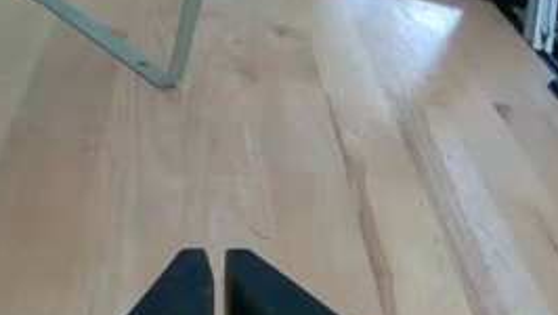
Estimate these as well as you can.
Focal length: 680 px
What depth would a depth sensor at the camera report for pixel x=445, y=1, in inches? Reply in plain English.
I'd estimate 28.4 inches.
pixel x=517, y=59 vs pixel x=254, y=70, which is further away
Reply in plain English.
Farther: pixel x=517, y=59
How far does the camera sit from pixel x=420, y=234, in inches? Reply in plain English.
Maybe 14.9 inches.
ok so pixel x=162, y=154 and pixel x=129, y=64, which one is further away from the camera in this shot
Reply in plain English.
It would be pixel x=129, y=64.
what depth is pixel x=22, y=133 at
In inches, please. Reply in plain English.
12.8 inches or so.
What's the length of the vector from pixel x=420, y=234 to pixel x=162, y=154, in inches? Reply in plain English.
About 5.6 inches, straight-line.
